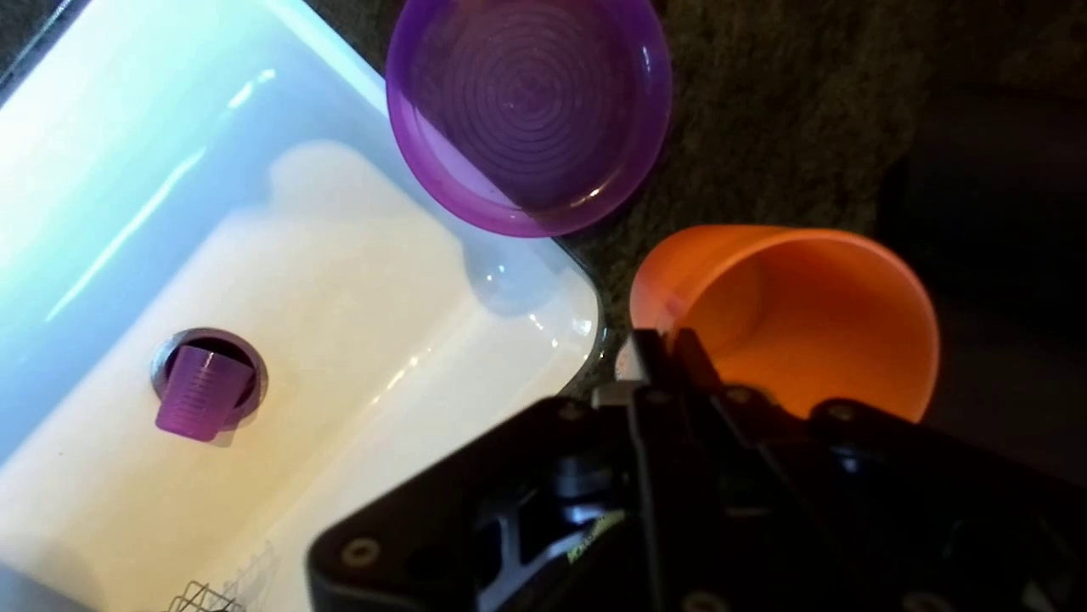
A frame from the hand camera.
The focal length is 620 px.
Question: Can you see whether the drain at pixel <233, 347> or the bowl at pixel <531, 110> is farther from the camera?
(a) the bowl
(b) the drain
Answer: b

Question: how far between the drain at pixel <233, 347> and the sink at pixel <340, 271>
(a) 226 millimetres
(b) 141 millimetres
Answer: b

